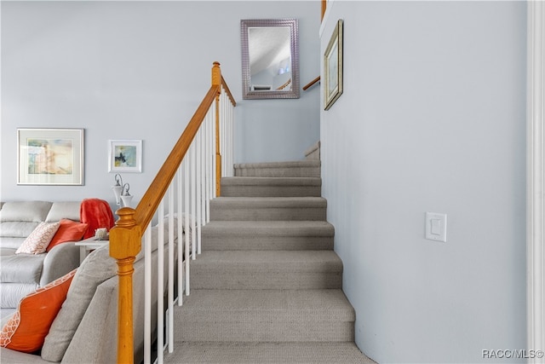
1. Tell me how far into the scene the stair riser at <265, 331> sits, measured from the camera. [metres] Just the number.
1.63
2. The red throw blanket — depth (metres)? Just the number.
3.12
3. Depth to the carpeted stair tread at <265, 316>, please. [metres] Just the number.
1.63
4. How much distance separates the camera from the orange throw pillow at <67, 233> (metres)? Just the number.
2.92
